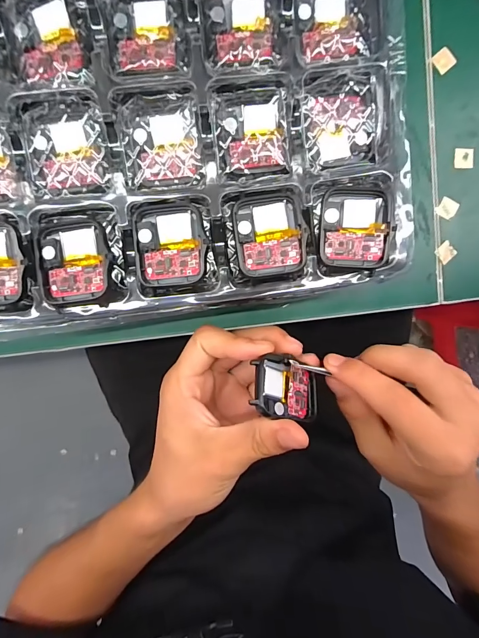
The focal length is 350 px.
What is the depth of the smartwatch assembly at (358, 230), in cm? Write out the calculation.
Edge pixels: (354, 191), (354, 268)
Actual span ~ 4.2 cm
Apparent span = 268 - 191 = 77 px
Depth = focal length * actual span / apparent span = 350 * 4.2 / 77 = 19.1 cm
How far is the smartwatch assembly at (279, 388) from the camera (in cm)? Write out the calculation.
Edge pixels: (283, 354), (283, 419)
Actual span ~ 3.8 cm
Apparent span = 419 - 354 = 65 px
Depth = focal length * actual span / apparent span = 350 * 3.8 / 65 = 20.5 cm
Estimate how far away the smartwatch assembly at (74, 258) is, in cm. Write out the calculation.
Edge pixels: (74, 225), (74, 302)
Actual span ~ 4.1 cm
Apparent span = 302 - 225 = 77 px
Depth = focal length * actual span / apparent span = 350 * 4.1 / 77 = 18.6 cm
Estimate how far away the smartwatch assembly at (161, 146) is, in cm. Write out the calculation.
Edge pixels: (165, 92), (165, 188)
Actual span ~ 5.2 cm
Apparent span = 188 - 92 = 96 px
Depth = focal length * actual span / apparent span = 350 * 5.2 / 96 = 19.0 cm
